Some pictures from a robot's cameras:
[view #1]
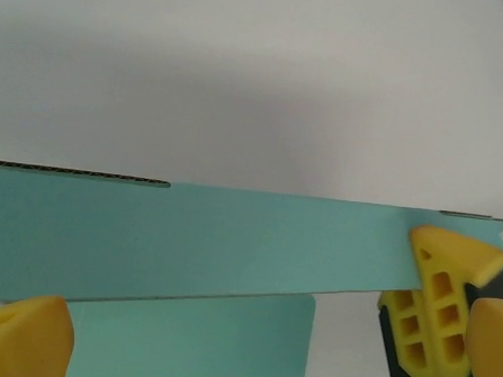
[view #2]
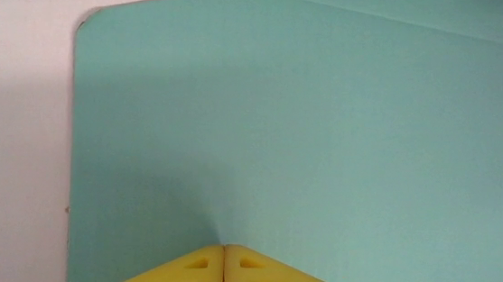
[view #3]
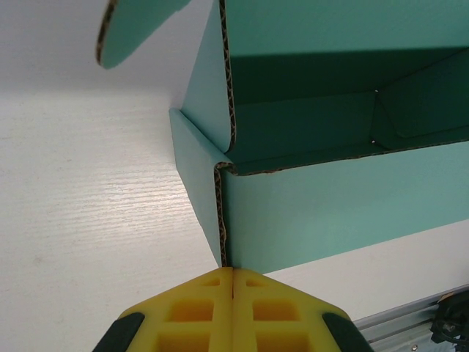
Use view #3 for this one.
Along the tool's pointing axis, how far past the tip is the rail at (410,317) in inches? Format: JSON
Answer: {"answer_in": 6.9}
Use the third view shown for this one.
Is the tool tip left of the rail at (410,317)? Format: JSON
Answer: {"answer": true}
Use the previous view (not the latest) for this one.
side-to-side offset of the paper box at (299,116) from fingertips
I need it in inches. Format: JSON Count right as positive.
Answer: {"right_in": 0.8}
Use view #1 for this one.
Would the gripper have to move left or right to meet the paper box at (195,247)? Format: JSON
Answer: {"answer": "left"}
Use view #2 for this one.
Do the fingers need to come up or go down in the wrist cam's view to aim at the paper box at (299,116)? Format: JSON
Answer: {"answer": "up"}
